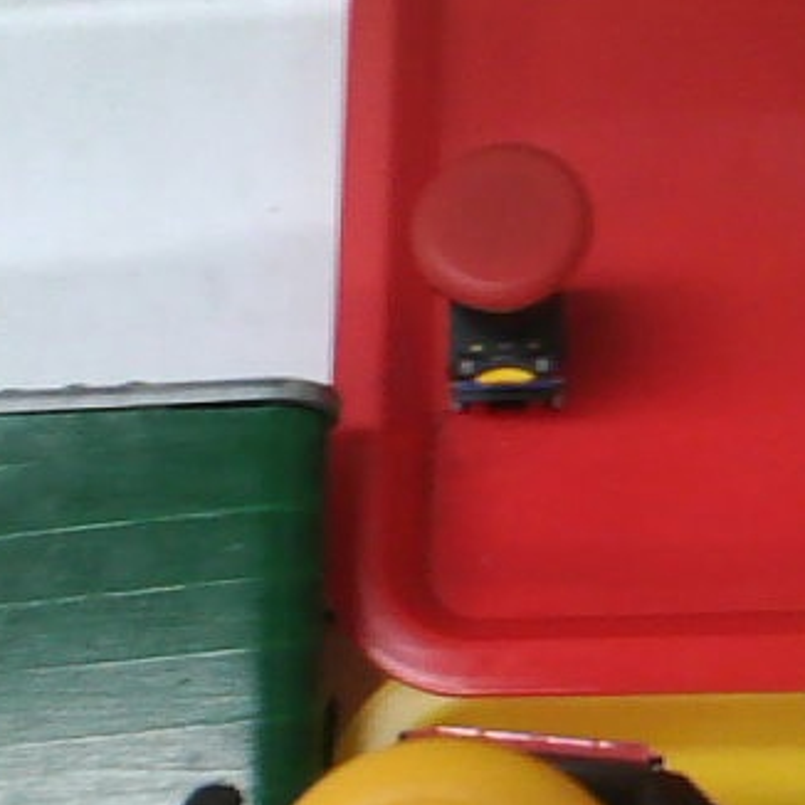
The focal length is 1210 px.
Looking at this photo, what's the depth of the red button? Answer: The red button sits about 10.4 in away.
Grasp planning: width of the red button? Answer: I'd estimate 1.5 in.
